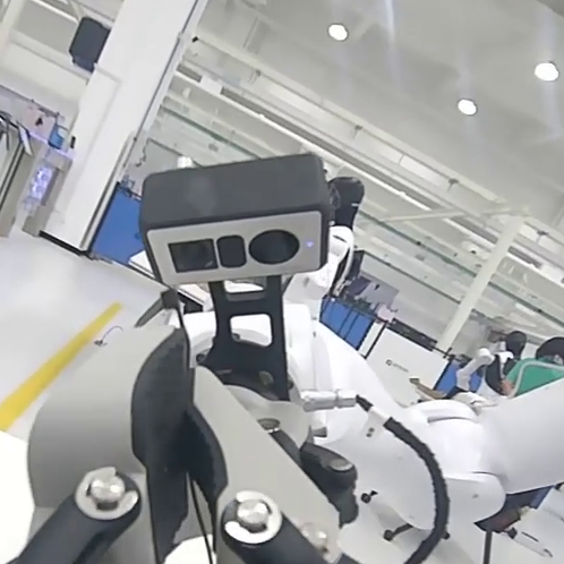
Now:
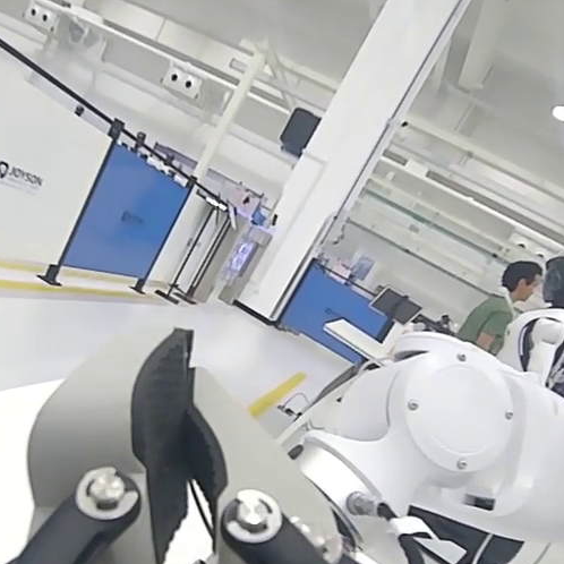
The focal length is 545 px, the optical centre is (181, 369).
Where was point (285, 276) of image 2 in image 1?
[91, 203]
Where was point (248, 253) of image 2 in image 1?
[48, 179]
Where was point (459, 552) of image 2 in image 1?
hidden
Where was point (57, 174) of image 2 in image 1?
out of view
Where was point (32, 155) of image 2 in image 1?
out of view
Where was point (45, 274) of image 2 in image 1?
out of view
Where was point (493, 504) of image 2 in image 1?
moved
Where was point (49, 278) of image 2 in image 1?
out of view
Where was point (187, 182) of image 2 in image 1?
out of view
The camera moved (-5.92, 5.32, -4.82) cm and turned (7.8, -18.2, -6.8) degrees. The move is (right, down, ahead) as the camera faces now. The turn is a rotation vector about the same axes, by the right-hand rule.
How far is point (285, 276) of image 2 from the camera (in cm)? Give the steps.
Match in image 1: (91, 203)
Lens distortion: small
With the camera's turn undone = (91, 203) rotated by (-7.8, 18.2, 6.8) degrees = (281, 282)
Shift in y = 282 - 276 = 6 px, too small to triangulate
Depth by eye: about 463.9 cm
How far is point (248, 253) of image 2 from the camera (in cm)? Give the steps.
Match in image 1: (48, 179)
Lens distortion: small
With the camera's turn undone = (48, 179) rotated by (-7.8, 18.2, 6.8) degrees = (243, 259)
Shift in y = 259 - 253 = 6 px, too small to triangulate
Depth by eye: about 502.6 cm
